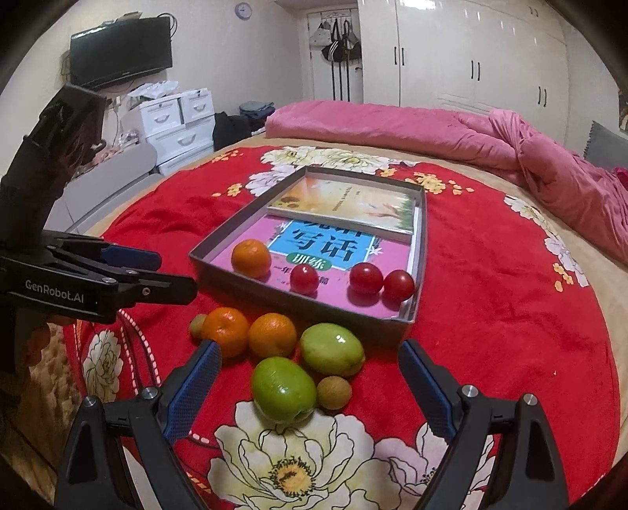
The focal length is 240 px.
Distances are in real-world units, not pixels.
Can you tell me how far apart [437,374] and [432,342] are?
0.116 meters

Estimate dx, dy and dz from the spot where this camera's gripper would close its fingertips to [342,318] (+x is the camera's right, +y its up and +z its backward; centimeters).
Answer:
(2.2, 0.3, -5.2)

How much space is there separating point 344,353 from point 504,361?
149 millimetres

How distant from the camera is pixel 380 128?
0.642 m

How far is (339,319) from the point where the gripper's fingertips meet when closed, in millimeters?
59

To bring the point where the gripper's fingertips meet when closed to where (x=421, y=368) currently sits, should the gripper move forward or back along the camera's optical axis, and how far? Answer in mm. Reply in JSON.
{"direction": "back", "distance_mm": 46}

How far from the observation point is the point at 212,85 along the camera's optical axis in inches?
59.39

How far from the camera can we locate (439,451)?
4.39 inches

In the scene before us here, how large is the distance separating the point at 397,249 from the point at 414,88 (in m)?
2.602

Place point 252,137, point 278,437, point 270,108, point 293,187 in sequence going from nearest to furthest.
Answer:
point 278,437 < point 293,187 < point 252,137 < point 270,108

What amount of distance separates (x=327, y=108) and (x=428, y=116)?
52.2cm

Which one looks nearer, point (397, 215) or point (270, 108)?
point (397, 215)

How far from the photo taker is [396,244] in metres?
0.284

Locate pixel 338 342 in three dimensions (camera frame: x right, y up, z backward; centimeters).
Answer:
(1.9, -4.8, -16.6)

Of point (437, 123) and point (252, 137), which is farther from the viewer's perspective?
point (252, 137)

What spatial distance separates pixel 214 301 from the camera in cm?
22.8

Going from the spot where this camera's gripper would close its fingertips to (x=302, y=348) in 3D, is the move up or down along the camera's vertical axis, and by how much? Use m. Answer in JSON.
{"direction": "down", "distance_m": 0.020}

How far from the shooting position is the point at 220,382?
0.560 ft

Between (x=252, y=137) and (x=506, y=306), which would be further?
(x=252, y=137)

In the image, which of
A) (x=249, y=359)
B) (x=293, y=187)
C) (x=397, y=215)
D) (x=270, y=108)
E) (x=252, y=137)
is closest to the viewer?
(x=249, y=359)

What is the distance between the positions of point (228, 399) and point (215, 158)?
0.673 metres

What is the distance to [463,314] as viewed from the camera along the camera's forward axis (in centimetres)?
19.7

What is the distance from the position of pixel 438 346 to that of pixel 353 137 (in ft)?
2.326

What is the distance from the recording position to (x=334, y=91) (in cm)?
263.4

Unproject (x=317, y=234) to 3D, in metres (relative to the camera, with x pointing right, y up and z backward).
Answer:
(0.008, 0.051, -0.301)

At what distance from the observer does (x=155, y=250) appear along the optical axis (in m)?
0.290

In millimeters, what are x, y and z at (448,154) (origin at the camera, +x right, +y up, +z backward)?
(425, 372, -592)
